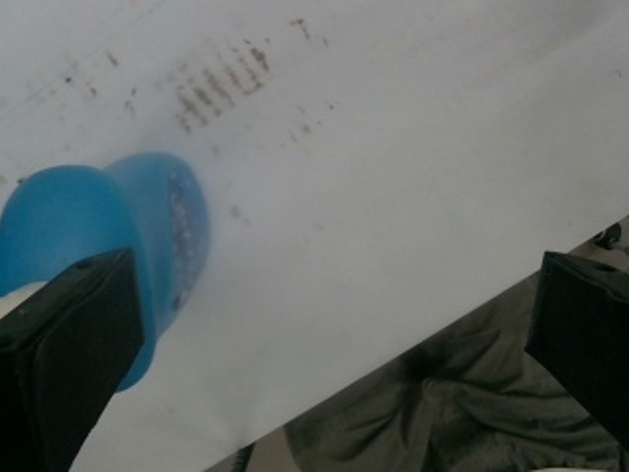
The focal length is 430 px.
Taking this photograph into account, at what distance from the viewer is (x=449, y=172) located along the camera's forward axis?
312 mm

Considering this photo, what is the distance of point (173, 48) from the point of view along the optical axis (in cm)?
27.0

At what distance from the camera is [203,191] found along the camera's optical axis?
0.292 m

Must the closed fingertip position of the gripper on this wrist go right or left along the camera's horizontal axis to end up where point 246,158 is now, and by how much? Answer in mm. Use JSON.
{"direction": "left", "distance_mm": 51}

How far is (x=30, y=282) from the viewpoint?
0.115 metres

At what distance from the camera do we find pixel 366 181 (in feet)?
1.002

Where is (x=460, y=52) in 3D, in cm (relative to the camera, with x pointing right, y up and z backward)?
(10.0, 12.6, -29.5)

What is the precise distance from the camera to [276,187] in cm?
29.8

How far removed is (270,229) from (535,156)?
0.200m

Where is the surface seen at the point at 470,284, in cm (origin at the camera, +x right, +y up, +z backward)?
(11.9, -3.7, -33.3)

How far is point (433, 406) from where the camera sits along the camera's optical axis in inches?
19.27

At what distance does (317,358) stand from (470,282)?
0.131 meters

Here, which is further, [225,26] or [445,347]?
[445,347]

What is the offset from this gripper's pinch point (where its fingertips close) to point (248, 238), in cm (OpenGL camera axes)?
(-5.1, 0.4, -19.0)

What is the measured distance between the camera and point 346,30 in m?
0.282

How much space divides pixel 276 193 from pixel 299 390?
15.5 cm

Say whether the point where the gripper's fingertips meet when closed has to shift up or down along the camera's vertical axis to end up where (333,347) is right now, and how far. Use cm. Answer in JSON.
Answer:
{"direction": "down", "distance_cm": 7.9}

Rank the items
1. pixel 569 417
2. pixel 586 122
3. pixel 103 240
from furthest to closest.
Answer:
pixel 569 417
pixel 586 122
pixel 103 240

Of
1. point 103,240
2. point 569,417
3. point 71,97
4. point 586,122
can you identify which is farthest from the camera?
point 569,417

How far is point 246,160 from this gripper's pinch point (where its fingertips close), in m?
0.195

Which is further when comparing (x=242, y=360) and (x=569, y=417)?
(x=569, y=417)

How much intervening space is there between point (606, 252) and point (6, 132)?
1158mm

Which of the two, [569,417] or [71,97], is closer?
[71,97]

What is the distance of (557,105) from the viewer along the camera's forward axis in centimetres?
31.3

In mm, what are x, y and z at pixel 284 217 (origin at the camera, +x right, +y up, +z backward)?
(-22, 13, -303)

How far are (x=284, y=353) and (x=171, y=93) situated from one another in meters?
0.203

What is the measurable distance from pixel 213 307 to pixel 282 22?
7.98 inches
